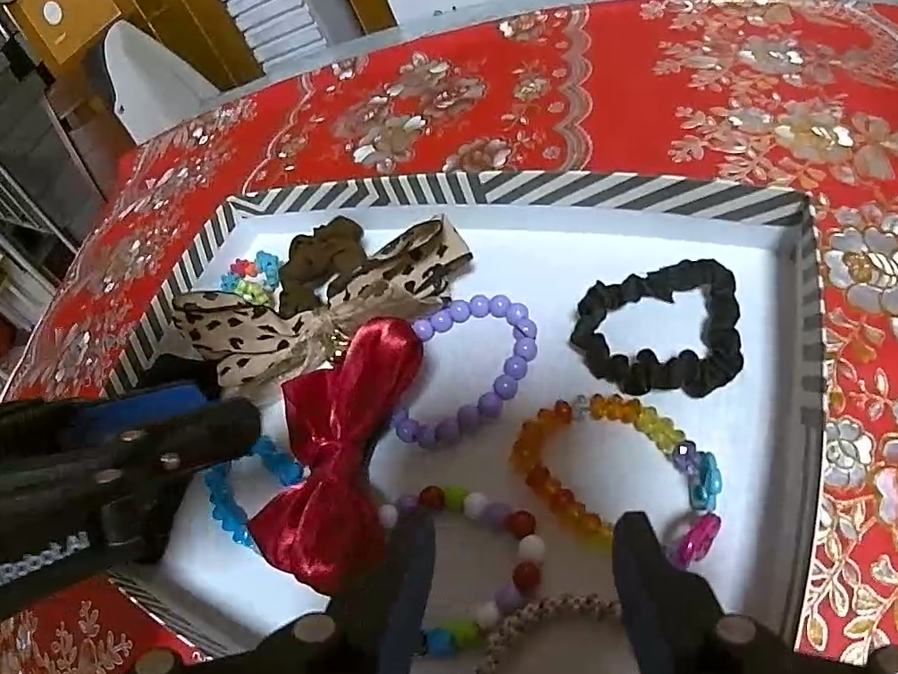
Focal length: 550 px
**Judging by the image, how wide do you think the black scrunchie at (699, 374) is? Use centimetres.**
6.5

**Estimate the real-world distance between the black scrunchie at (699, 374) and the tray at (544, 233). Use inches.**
4.2

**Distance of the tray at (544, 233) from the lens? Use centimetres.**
25.6

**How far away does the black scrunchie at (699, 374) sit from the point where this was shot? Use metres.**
0.194

